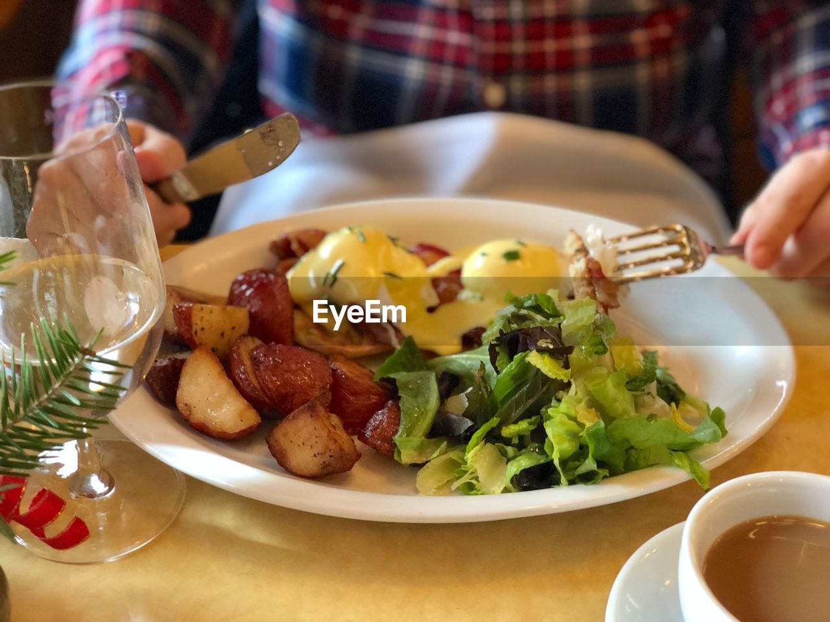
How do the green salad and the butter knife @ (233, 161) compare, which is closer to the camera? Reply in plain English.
the green salad
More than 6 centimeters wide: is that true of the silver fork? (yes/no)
no
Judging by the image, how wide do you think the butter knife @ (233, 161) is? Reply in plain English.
It measures about 2.2 centimeters.
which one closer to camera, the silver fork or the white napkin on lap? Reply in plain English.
the silver fork
